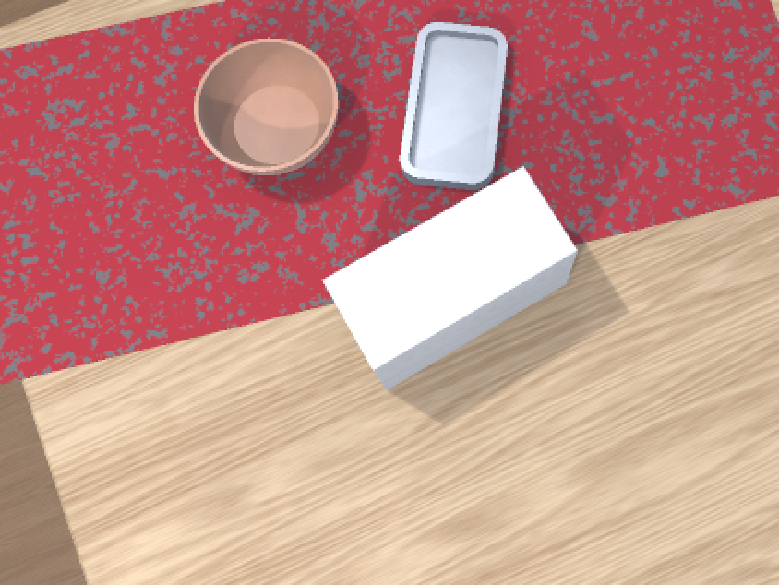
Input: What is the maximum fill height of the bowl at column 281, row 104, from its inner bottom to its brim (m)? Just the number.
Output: 0.033
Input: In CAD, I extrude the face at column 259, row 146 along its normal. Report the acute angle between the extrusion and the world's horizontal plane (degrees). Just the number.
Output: 90
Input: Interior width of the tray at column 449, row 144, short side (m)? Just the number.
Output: 0.046
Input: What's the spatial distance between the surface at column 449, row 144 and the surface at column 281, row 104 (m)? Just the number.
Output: 0.106
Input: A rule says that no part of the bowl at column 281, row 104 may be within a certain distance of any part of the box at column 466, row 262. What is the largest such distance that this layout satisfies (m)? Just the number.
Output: 0.078
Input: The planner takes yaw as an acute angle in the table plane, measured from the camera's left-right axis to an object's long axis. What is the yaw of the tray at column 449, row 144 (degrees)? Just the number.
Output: 82
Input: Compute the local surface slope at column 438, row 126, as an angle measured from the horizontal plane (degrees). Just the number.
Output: 0
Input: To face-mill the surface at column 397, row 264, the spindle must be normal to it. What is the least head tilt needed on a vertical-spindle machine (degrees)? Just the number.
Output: 0
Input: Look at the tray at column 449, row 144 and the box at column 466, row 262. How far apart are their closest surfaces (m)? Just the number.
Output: 0.023
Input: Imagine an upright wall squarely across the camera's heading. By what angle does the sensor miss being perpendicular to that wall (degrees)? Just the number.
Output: 13
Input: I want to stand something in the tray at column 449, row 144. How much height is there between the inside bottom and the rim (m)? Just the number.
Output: 0.008
